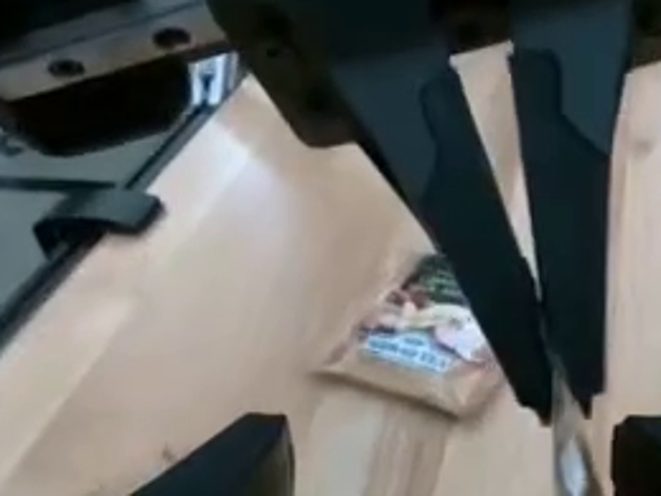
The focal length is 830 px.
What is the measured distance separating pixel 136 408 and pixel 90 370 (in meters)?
0.033

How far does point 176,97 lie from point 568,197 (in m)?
0.093

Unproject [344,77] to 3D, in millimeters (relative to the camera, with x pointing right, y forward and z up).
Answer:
(2, 119, 24)

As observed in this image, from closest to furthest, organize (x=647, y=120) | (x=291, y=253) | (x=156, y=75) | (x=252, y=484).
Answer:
(x=252, y=484)
(x=156, y=75)
(x=291, y=253)
(x=647, y=120)

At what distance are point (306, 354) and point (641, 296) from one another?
124 millimetres

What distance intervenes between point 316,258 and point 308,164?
8.3 centimetres

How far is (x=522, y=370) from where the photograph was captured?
0.356 ft

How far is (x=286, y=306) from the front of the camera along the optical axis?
325mm

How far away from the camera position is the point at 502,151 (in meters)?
0.394

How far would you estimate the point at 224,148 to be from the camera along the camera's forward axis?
17.53 inches

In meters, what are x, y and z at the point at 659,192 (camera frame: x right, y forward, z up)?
(0.141, 0.348, 0.024)

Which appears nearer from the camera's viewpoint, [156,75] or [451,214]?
[451,214]

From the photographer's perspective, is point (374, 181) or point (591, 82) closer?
point (591, 82)

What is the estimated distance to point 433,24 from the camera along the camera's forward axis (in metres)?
0.116

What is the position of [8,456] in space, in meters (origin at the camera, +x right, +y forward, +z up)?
(-0.109, 0.282, -0.071)

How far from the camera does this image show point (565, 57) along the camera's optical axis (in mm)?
112

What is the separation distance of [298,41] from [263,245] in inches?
9.65

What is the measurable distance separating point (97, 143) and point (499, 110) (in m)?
0.291

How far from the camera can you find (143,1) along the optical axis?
0.141 m

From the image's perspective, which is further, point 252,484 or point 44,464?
point 44,464

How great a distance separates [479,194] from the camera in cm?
11.2

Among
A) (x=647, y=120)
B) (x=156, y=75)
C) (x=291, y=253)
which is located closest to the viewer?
(x=156, y=75)

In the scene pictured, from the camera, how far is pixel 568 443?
107 millimetres
